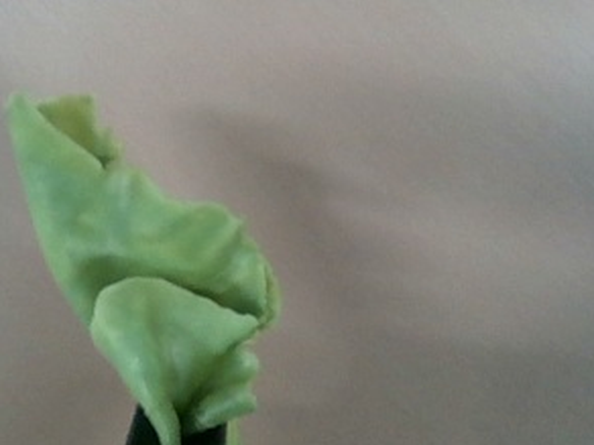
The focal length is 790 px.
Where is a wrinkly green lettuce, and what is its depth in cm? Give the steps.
Location: (171, 287)
Edges: (52, 100), (249, 411)
Size in pixels = sqrt((249 - 52)**2 + (411 - 100)**2) = 368 px
Physical size ~ 7.0 cm
Distance = focal length * physical size / size in pixels = 790 * 7.0 / 368 = 15.0 cm
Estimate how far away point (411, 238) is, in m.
0.232
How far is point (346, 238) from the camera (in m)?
0.232
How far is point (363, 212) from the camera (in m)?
0.231
